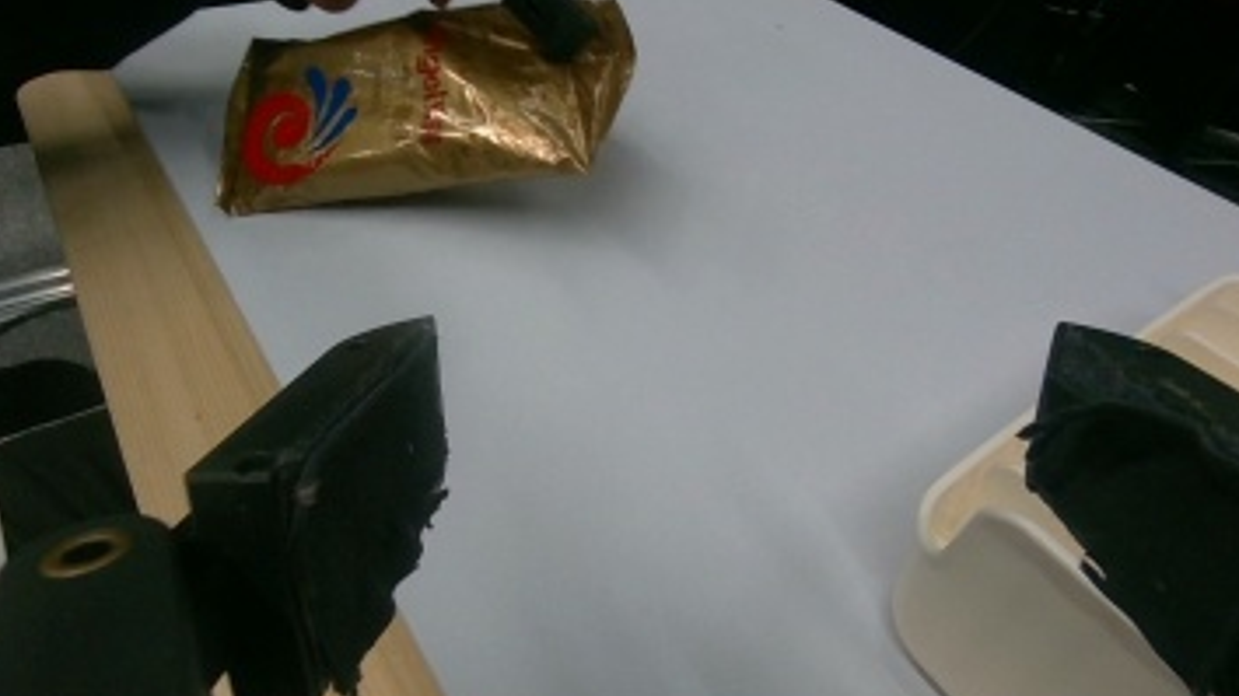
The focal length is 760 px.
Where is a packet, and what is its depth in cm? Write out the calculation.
Position in the image: (411, 106)
Opposite edges: (226, 126), (633, 76)
Apparent span = √((633 − 226)² + (126 − 76)²) = 410 px
Physical span ≈ 19.8 cm
Depth = focal length × physical span ÷ apparent span = 760 × 19.8 ÷ 410 = 36.7 cm
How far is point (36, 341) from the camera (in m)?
1.06
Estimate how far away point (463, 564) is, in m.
0.24
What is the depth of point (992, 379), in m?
0.32
